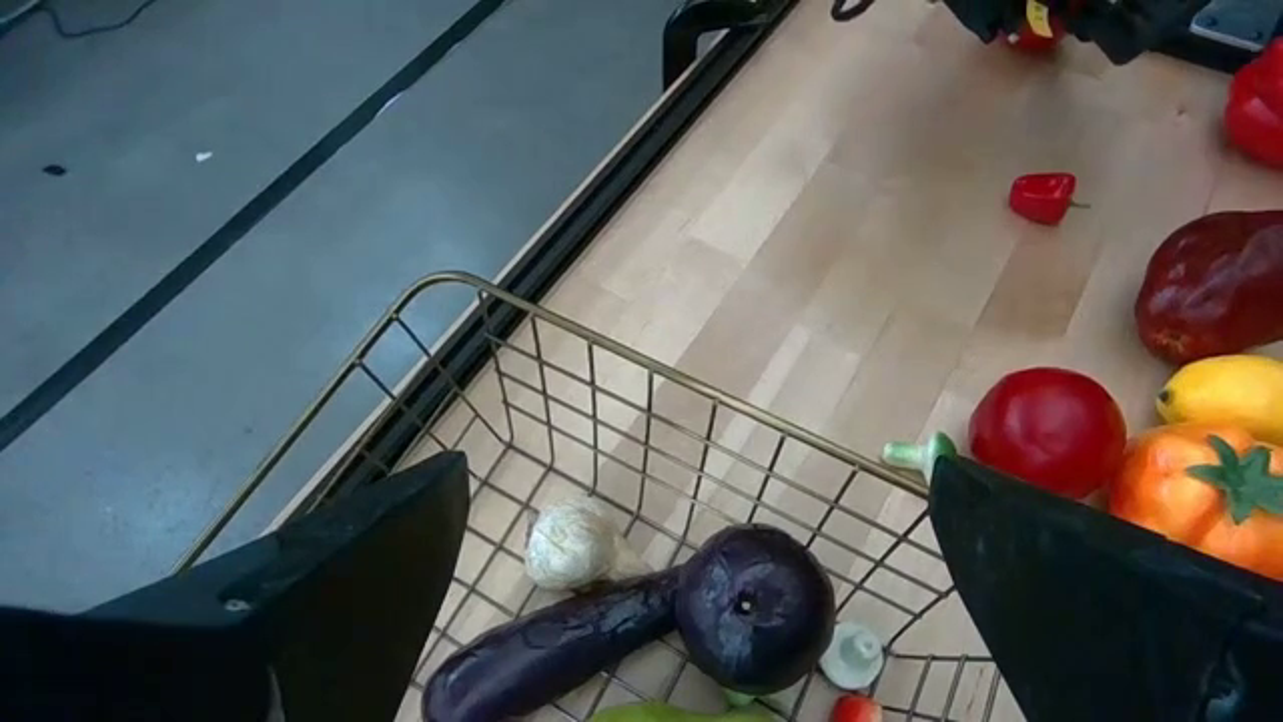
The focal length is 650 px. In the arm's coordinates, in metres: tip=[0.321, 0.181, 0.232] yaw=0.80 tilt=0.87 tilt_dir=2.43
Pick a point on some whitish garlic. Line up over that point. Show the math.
Whitish garlic: at (570, 538)
Where the gripper would land: (705, 630)
Gap right in the image: about -0.062 m
Gap up in the image: about 0.045 m
Image right, in the arm's axes = (cos(yaw), sin(yaw)) = (cos(0.80), sin(0.80)) = (0.697, 0.717)
Image up, in the arm's axes = (-sin(yaw), cos(yaw)) = (-0.717, 0.697)
Move = gap right * image right + gap up * image up = -0.062 * (0.697, 0.717) + 0.045 * (-0.717, 0.697) = (-0.075, -0.013) m
New position = tip + move = (0.321, 0.181) + (-0.075, -0.013) = (0.246, 0.168) m
Distance to move = sqrt((-0.075)^2 + (-0.013)^2) = 0.076 m
Already lined up (within 0.02 m)? 0.076 >= 0.02, so no
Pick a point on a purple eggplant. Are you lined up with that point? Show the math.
Purple eggplant: at (582, 632)
Where the gripper would land: (705, 630)
Gap right in the image: about -0.056 m
Gap up in the image: about 0.003 m
Image right, in the arm's axes = (cos(yaw), sin(yaw)) = (cos(0.80), sin(0.80)) = (0.697, 0.717)
Image up, in the arm's axes = (-sin(yaw), cos(yaw)) = (-0.717, 0.697)
Move = gap right * image right + gap up * image up = -0.056 * (0.697, 0.717) + 0.003 * (-0.717, 0.697) = (-0.041, -0.038) m
New position = tip + move = (0.321, 0.181) + (-0.041, -0.038) = (0.280, 0.143) m
Distance to move = sqrt((-0.041)^2 + (-0.038)^2) = 0.056 m
Lined up (within 0.02 m)? 0.056 >= 0.02, so no
